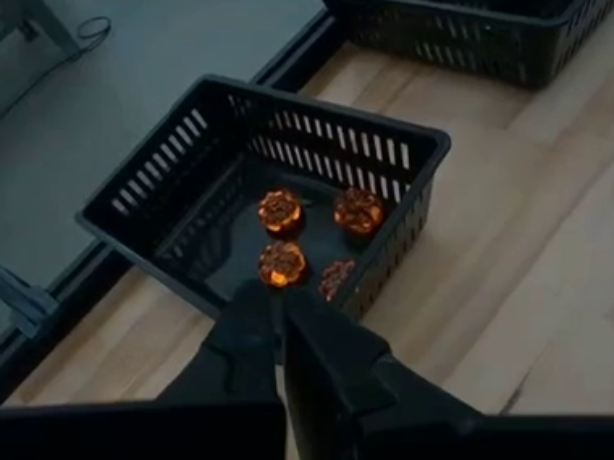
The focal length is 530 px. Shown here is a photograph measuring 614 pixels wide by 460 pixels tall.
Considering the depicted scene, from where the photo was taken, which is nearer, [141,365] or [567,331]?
[567,331]

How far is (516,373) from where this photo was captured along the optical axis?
206 mm

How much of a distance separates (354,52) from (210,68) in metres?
1.648

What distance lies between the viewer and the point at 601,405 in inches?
7.58

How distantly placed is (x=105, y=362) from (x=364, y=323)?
5.43 inches

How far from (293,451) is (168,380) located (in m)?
0.074

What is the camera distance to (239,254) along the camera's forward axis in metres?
0.280

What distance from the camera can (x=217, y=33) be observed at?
2.006 meters

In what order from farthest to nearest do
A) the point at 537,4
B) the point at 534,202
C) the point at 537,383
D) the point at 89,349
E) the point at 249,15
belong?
the point at 249,15 > the point at 537,4 > the point at 89,349 > the point at 534,202 > the point at 537,383

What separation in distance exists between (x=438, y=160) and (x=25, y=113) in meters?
2.415

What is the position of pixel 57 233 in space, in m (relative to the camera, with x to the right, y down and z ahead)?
(-0.816, 0.011, 1.629)

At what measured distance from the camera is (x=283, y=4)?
1958 mm

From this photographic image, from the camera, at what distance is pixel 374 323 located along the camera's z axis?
236 mm

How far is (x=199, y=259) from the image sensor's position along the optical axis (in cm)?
28.6

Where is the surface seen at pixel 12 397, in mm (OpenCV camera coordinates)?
(-163, 93, 274)

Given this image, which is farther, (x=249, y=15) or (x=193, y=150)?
(x=249, y=15)

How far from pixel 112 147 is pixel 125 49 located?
64.5 cm

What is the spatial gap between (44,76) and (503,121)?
254.1cm

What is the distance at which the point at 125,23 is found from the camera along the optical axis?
2.348 metres

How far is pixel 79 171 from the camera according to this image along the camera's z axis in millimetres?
1786

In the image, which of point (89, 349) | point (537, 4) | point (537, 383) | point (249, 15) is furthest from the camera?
point (249, 15)

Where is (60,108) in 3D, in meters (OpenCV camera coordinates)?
(-1.038, -0.510, 2.089)

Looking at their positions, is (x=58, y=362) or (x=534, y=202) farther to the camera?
(x=58, y=362)
